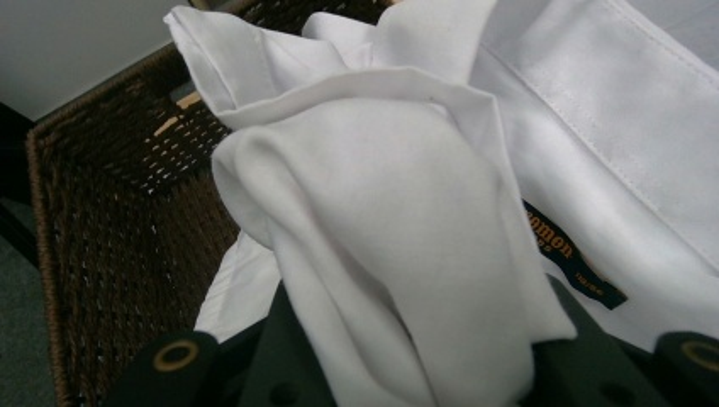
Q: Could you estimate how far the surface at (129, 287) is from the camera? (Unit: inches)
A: about 10.5 inches
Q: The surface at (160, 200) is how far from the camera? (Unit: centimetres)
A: about 35.2 centimetres
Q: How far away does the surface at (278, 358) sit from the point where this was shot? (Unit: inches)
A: about 2.4 inches
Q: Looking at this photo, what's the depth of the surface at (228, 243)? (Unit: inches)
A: about 12.6 inches
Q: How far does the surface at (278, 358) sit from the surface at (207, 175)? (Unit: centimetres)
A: about 32.3 centimetres
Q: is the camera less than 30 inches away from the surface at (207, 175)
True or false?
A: true
